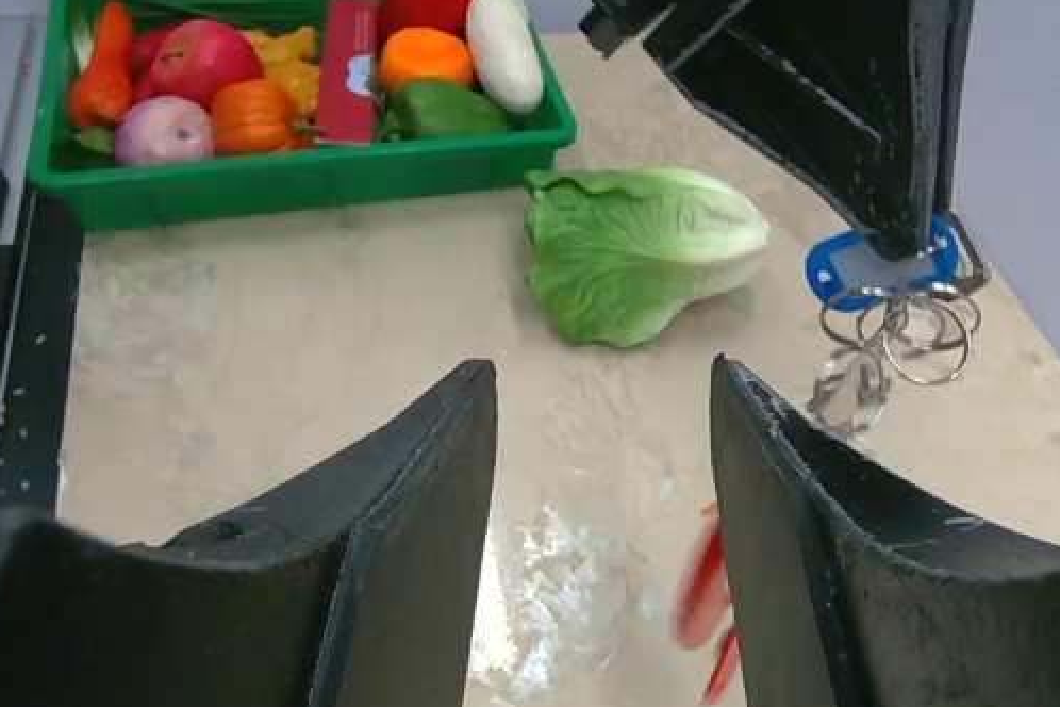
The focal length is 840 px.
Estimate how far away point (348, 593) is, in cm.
6.5
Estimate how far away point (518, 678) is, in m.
0.445
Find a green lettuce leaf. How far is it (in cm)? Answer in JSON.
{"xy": [631, 245], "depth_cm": 56.0}
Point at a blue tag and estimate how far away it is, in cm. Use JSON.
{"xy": [839, 262], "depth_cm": 23.2}
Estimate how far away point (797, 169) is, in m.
0.209
